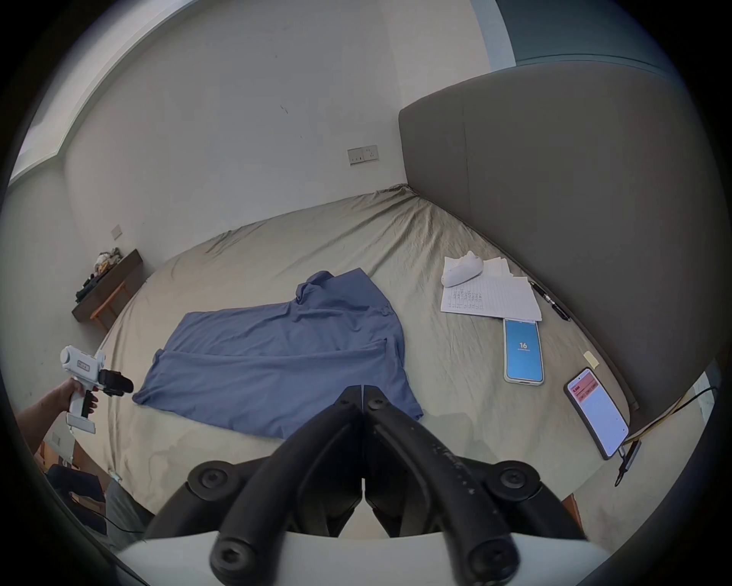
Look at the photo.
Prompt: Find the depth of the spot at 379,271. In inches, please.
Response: 22.4 inches.

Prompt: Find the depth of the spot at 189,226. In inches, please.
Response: 46.6 inches.

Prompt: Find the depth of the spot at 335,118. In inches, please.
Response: 38.6 inches.

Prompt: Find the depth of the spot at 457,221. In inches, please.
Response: 29.3 inches.

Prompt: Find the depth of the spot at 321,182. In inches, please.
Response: 47.6 inches.

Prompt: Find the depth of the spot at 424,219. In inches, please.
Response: 31.3 inches.

